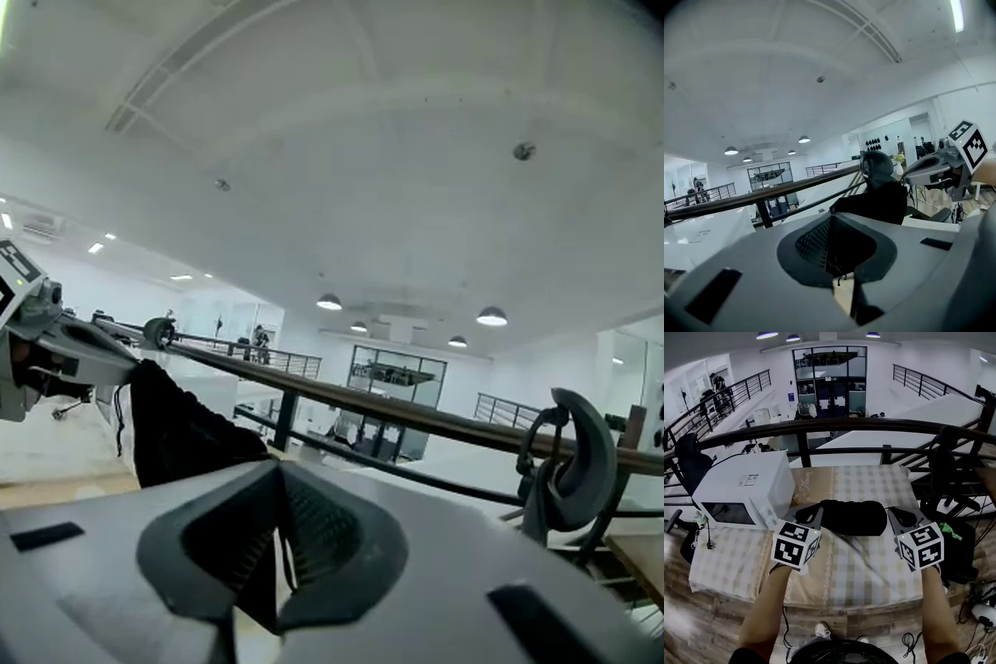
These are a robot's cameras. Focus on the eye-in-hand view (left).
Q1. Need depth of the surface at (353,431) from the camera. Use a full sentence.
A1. The z-distance from the camera to the surface at (353,431) is 6.84 metres.

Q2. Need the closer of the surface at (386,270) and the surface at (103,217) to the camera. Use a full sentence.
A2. Between the surface at (103,217) and the surface at (386,270), the nearer to the camera turns out to be the surface at (103,217).

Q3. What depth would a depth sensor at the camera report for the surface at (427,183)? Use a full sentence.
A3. The distance between the lens and the surface at (427,183) is 2.56 metres.

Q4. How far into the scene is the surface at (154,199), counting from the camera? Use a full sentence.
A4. From the viewpoint of this photo, the surface at (154,199) is 2.08 metres away.

